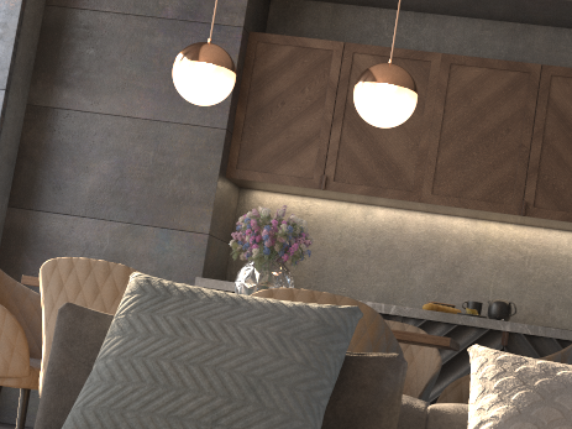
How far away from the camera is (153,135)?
628 cm

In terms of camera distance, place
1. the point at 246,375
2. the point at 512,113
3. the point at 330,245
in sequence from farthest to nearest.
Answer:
the point at 330,245 > the point at 512,113 > the point at 246,375

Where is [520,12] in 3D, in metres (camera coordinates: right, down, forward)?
(1.36, -1.17, 6.27)

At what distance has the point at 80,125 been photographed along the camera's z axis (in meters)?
6.38

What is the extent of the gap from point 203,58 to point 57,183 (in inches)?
98.5

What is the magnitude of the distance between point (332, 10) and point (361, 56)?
0.57m

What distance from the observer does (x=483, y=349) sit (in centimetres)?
237

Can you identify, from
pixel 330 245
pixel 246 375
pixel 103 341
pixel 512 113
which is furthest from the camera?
pixel 330 245

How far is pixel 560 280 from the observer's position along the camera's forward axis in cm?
619

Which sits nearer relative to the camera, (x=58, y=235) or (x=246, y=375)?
(x=246, y=375)

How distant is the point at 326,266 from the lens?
21.2 feet

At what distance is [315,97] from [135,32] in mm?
1102

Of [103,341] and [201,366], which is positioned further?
[103,341]

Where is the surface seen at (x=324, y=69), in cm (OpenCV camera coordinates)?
(22, -83, 629)

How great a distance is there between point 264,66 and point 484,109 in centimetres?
129

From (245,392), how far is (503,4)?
454cm

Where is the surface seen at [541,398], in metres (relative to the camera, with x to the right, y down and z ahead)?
(0.52, 0.37, 2.18)

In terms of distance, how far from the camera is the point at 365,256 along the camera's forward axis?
21.1 ft

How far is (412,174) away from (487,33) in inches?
41.8

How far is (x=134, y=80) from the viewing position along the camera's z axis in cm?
635

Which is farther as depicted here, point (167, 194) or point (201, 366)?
point (167, 194)

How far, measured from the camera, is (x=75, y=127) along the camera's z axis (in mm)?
6383

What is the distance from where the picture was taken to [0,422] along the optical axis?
6213 millimetres
